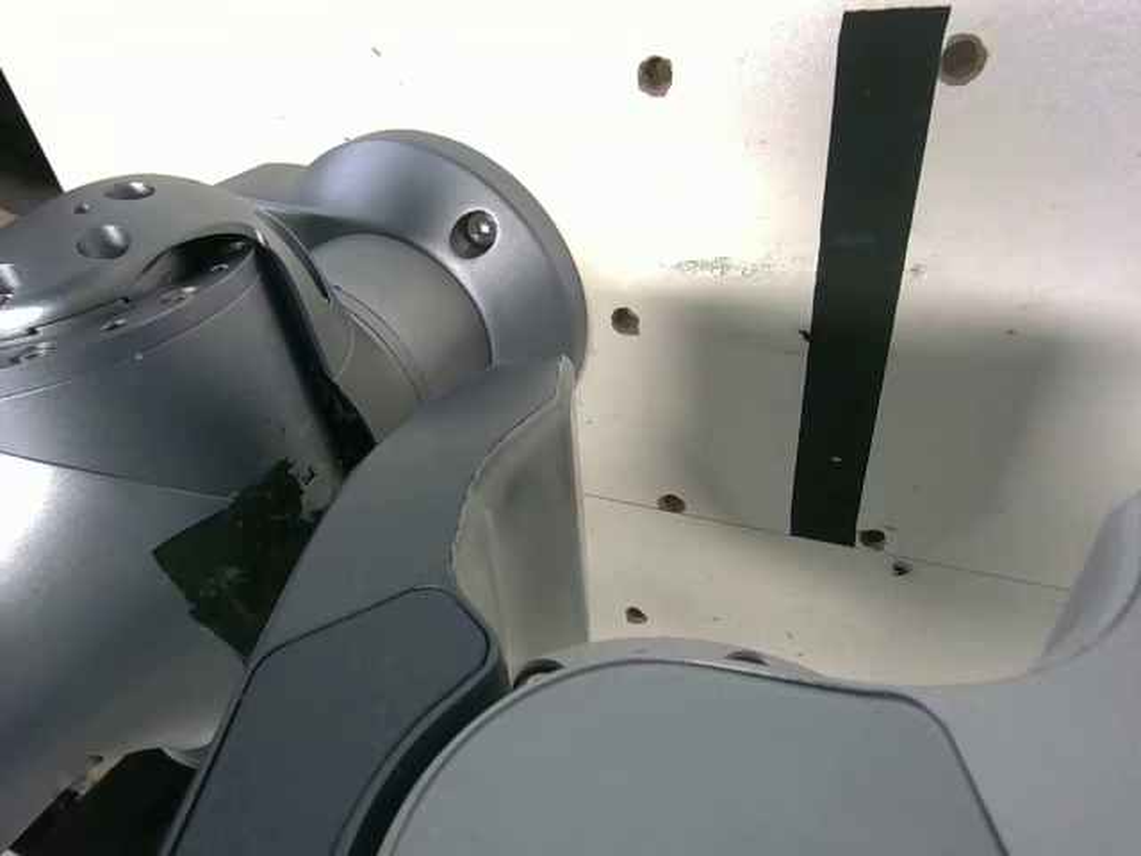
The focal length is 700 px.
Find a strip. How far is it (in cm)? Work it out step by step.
Position in the image: (860, 270)
Edge pixels: (817, 262), (901, 277)
Size in pixels = sqrt((901 - 817)^2 + (277 - 262)^2) = 85 px
True size ≈ 2.0 cm
Distance = focal length * true size / size in pixels = 700 * 2.0 / 85 = 16.5 cm
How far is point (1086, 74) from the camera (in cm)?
13.5
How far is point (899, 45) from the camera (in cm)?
14.3
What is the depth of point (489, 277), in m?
0.193
